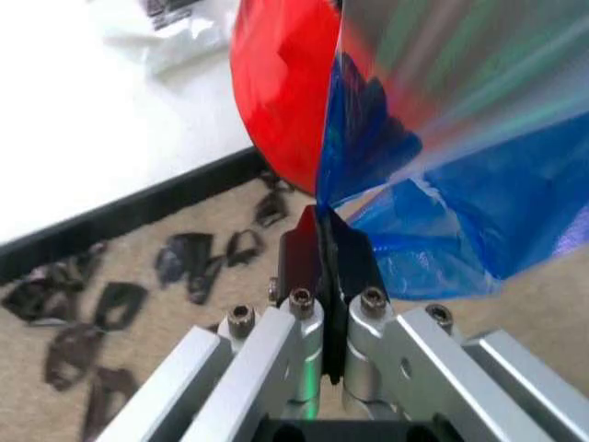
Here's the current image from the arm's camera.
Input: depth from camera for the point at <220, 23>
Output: 37.3 cm
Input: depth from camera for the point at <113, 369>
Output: 36.3 cm
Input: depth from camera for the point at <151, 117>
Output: 40.5 cm
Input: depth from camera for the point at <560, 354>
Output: 39.1 cm
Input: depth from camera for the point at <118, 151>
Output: 40.5 cm
